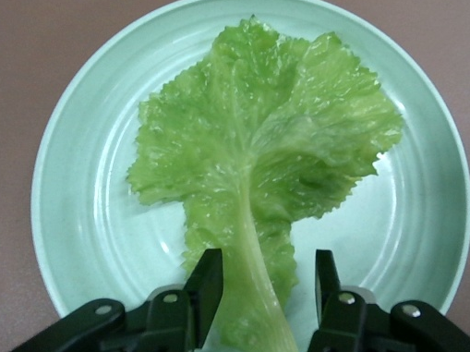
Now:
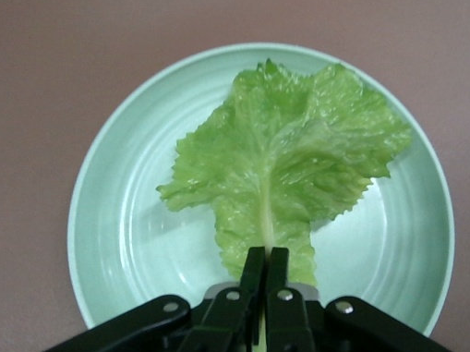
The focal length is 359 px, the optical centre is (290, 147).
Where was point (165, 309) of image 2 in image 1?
on the gripper
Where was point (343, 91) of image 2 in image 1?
moved
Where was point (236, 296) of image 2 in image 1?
on the gripper
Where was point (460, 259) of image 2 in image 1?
out of view
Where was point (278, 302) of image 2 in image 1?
on the gripper
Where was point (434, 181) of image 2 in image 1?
[451, 157]
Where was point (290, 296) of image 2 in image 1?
on the gripper
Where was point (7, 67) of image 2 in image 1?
out of view
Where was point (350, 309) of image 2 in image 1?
on the gripper
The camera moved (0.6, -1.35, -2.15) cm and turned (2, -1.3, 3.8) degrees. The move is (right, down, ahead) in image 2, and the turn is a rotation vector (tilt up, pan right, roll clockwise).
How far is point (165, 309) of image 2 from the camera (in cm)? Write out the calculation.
Match in image 1: it moves with the camera, so can't triangulate
Depth ≈ 10.8 cm
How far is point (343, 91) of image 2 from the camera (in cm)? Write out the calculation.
Match in image 1: it moved, so can't triangulate
Depth ≈ 21.1 cm
